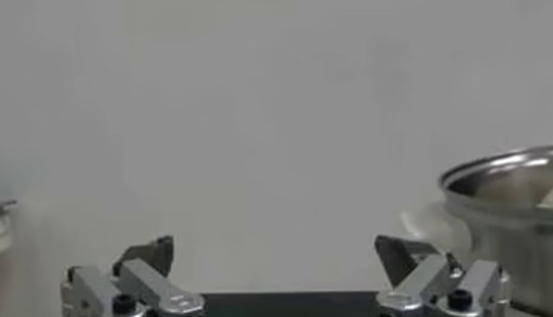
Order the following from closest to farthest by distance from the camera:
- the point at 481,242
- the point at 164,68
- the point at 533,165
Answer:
the point at 481,242 → the point at 533,165 → the point at 164,68

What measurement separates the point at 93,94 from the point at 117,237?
0.19 meters

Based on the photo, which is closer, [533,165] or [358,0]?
[533,165]

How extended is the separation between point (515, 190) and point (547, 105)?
24.4 centimetres

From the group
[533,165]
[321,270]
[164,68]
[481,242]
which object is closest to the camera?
[481,242]

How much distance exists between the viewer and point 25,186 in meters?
0.65

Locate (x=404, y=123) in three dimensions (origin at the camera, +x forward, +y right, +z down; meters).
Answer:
(0.673, 0.167, -0.046)

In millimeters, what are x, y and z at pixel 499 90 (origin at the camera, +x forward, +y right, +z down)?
(677, 293, -91)

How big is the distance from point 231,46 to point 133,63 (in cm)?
12.9

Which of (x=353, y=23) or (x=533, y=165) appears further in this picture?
(x=353, y=23)

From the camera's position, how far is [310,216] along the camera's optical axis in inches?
26.69

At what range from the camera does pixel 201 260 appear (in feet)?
2.21

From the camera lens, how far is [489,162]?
0.50 metres

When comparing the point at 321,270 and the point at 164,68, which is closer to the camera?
the point at 164,68

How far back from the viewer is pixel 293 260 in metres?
0.68

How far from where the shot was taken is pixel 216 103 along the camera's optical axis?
2.139 ft

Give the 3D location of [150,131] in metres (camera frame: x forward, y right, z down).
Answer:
(0.650, -0.165, -0.035)

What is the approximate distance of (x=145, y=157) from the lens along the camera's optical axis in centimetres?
65.3

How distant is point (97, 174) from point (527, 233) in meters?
0.51

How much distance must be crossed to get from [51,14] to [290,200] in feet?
1.29

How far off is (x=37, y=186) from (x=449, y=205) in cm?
50.8

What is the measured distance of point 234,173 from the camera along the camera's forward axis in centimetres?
66.3

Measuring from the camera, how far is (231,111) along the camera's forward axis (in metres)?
0.65
